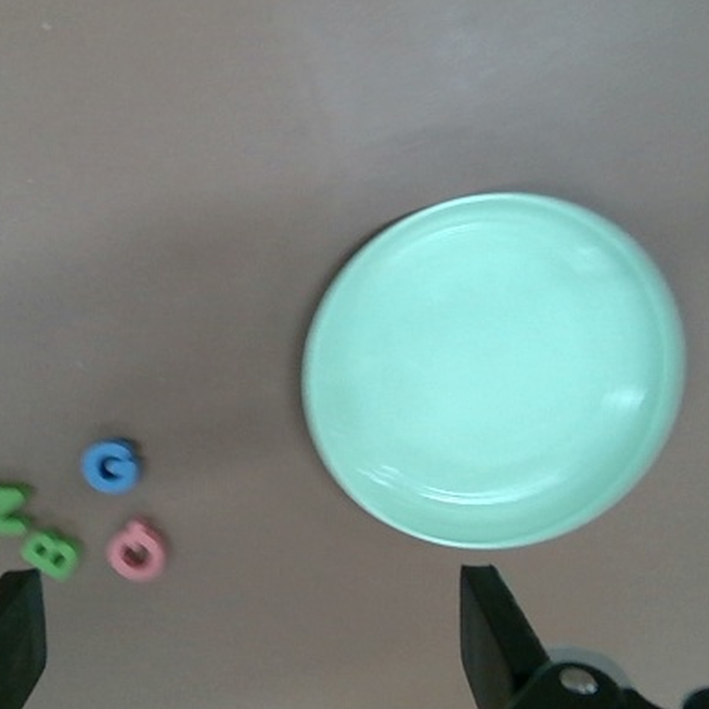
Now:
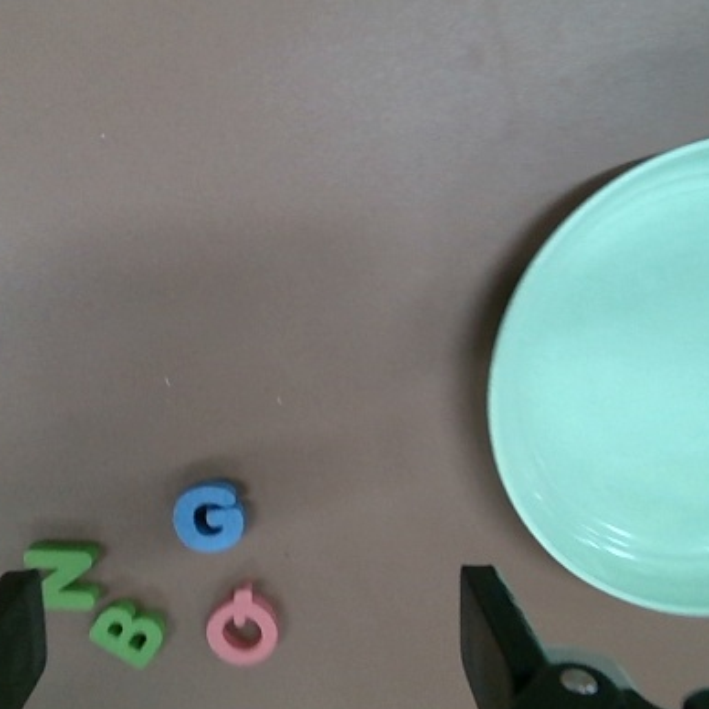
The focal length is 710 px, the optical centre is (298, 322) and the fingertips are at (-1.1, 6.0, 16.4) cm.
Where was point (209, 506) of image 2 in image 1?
[110, 459]
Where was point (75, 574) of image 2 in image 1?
[10, 507]
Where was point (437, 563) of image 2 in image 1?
[284, 509]
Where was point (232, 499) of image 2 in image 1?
[128, 454]
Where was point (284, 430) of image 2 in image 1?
[166, 402]
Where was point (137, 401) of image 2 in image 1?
[57, 377]
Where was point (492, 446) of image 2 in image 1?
[309, 420]
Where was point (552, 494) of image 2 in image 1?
[364, 460]
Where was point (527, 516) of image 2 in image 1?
[344, 477]
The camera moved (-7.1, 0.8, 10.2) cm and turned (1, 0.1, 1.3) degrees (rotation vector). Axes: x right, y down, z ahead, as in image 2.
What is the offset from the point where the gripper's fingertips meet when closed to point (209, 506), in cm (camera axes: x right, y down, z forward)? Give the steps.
Match in image 1: (110, 459)
Lens distortion: small
Without the rotation = (110, 459) rotated by (-1, -0.1, -1.3) degrees = (111, 476)
Disparity in x = 111 − 209 = -98 px
Pixels from centre = 111 − 298 = -187 px
Depth = (focal length × move right − pixels from centre × move ahead) / disparity = (710 × (-7.1) − (-187) × 10.2) / (-98) = (-5041 − (-1907.4)) / (-98) = -3133.6 / (-98) = 32.0 cm
Right of the camera = (x − centre x) × depth / focal length = (209 − 298) × 32.0 / 710 = -4.0 cm
Down from the camera = (y − centre y) × depth / focal length = (506 − 322) × 32.0 / 710 = 8.3 cm
Offset = (right, down, depth) − fingertips = (-4.0, 8.3, 32.0) − (-1.1, 6.0, 16.4) = (-2.9, 2.3, 15.6) cm
Between the fingers? no
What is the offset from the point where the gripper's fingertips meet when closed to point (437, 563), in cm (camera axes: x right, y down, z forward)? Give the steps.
Match in image 1: (284, 509)
Lens distortion: small
Without the rotation = (284, 509) rotated by (-1, -0.1, -1.3) degrees = (287, 523)
Disparity in x = 287 − 437 = -150 px
Pixels from centre = 287 − 298 = -11 px
Depth = (focal length × move right − pixels from centre × move ahead) / disparity = (710 × (-7.1) − (-11) × 10.2) / (-150) = (-5041 − (-112.2)) / (-150) = -4928.8 / (-150) = 32.9 cm
Right of the camera = (x − centre x) × depth / focal length = (437 − 298) × 32.9 / 710 = 6.4 cm
Down from the camera = (y − centre y) × depth / focal length = (563 − 322) × 32.9 / 710 = 11.2 cm
Offset = (right, down, depth) − fingertips = (6.4, 11.2, 32.9) − (-1.1, 6.0, 16.4) = (7.5, 5.2, 16.5) cm
Between the fingers? no
